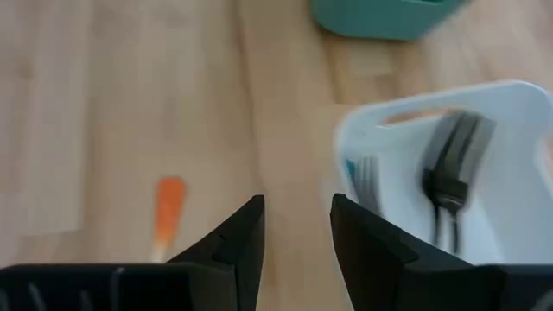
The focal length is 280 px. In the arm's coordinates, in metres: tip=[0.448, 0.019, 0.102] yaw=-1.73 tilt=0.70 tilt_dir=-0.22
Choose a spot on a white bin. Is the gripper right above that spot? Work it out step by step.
White bin: at (505, 218)
Where the gripper would land: (280, 229)
Offset right in the picture ≈ 0.173 m
Offset up in the picture ≈ 0.009 m
Picture right, in the arm's axes = (cos(yaw), sin(yaw)) = (cos(-1.73), sin(-1.73)) = (-0.159, -0.987)
Picture up, in the arm's axes = (-sin(yaw), cos(yaw)) = (0.987, -0.159)
Move = offset right · picture right + offset up · picture up = 0.173 · (-0.159, -0.987) + 0.009 · (0.987, -0.159) = (-0.019, -0.172) m
Target = tip + move = (0.448, 0.019) + (-0.019, -0.172) = (0.429, -0.153) m
Distance to move = √((-0.019)² + (-0.172)²) = 0.173 m
Lined up (within 0.02 m)? 0.173 ≥ 0.02, so no
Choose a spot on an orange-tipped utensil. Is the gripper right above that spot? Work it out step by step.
Orange-tipped utensil: at (171, 187)
Where the gripper would land: (280, 229)
Offset right in the picture ≈ -0.084 m
Offset up in the picture ≈ 0.030 m
Picture right, in the arm's axes = (cos(yaw), sin(yaw)) = (cos(-1.73), sin(-1.73)) = (-0.159, -0.987)
Picture up, in the arm's axes = (-sin(yaw), cos(yaw)) = (0.987, -0.159)
Move = offset right · picture right + offset up · picture up = -0.084 · (-0.159, -0.987) + 0.030 · (0.987, -0.159) = (0.043, 0.078) m
Target = tip + move = (0.448, 0.019) + (0.043, 0.078) = (0.491, 0.097) m
Distance to move = √(0.043² + 0.078²) = 0.089 m
Lined up (within 0.02 m)? 0.089 ≥ 0.02, so no
